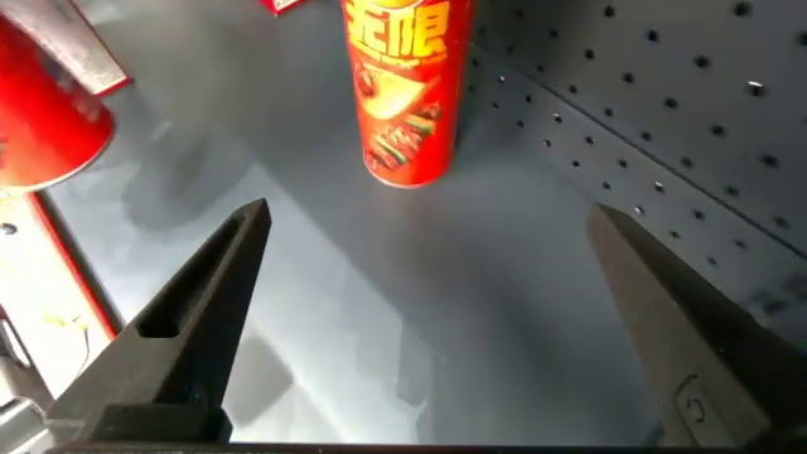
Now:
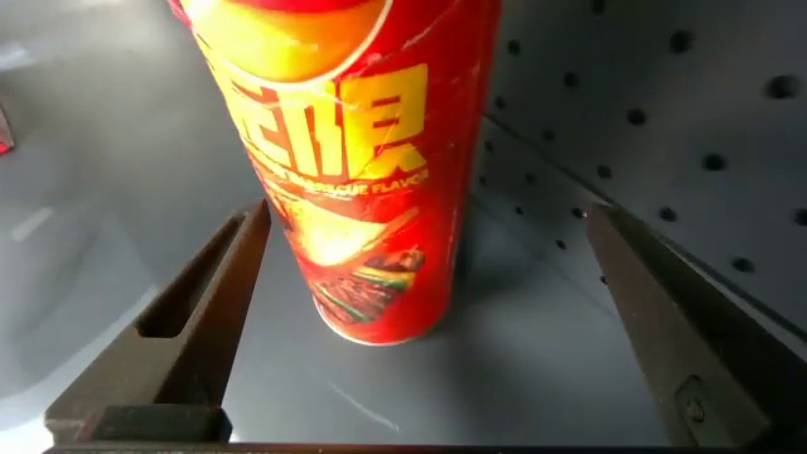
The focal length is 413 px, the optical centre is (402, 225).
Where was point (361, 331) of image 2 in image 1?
[396, 174]
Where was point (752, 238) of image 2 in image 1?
[611, 97]
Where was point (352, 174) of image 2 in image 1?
[414, 54]
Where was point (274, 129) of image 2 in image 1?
[382, 32]
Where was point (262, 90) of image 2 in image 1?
[378, 14]
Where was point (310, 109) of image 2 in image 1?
[402, 20]
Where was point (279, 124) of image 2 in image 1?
[385, 29]
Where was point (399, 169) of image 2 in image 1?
[434, 51]
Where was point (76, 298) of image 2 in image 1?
[203, 173]
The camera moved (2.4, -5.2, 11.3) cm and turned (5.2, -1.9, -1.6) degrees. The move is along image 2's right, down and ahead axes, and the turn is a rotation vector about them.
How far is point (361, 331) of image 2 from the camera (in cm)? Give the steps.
Match in image 1: (396, 174)
Lens distortion: small
Corrected for the turn = (396, 174) rotated by (-5.2, 1.9, 1.6) degrees = (411, 212)
Parallax in y = 212 − 331 = -119 px
Pixels from centre = 212 − 225 = -13 px
Depth = (focal length × move down − pixels from centre × move ahead) ÷ parallax = (413 × (-5.2) − (-13) × 11.3) ÷ (-119) = (-2147.6 − (-146.9)) ÷ (-119) = -2000.7 ÷ (-119) = 16.8 cm
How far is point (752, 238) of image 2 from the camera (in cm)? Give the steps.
Match in image 1: (611, 97)
Lens distortion: small
Corrected for the turn = (611, 97) rotated by (-5.2, 1.9, 1.6) degrees = (626, 141)
Parallax in x = 626 − 752 = -126 px
Pixels from centre = 626 − 402 = 224 px
Depth = (focal length × move right − pixels from centre × move ahead) ÷ parallax = (413 × 2.4 − 224 × 11.3) ÷ (-126) = (991.2 − 2531.2) ÷ (-126) = -1540 ÷ (-126) = 12.2 cm
